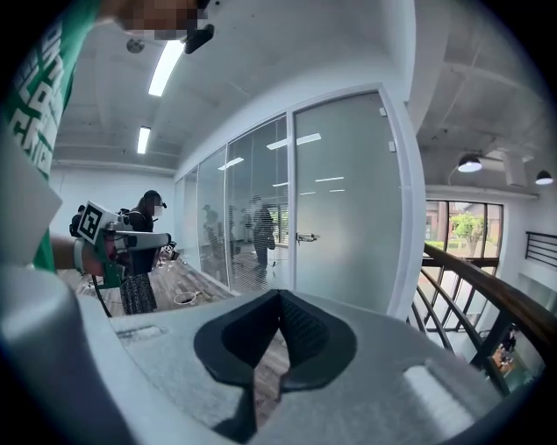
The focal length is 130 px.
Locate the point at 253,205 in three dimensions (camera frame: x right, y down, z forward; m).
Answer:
(-0.279, -0.187, 1.434)

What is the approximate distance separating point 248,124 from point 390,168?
1.575 m

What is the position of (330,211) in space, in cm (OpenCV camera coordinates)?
(40.4, -8.6, 99.2)

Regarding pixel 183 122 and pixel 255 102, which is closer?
pixel 255 102

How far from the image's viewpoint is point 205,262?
2.198 meters

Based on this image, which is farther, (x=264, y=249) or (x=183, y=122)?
(x=183, y=122)

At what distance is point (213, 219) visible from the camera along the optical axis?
1923mm

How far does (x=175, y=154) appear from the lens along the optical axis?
3.063 metres

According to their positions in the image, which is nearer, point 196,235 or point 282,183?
point 282,183

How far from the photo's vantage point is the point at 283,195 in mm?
1210

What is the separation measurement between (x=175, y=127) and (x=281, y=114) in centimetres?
304.8

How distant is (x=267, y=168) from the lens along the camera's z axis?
1295 mm

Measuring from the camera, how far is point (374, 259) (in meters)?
0.804

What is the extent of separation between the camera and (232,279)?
1.755 m

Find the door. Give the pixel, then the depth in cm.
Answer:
(345, 227), 92.9 cm

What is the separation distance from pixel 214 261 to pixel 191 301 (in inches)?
32.10

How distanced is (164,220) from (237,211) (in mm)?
3297

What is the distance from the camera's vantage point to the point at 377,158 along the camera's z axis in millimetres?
743
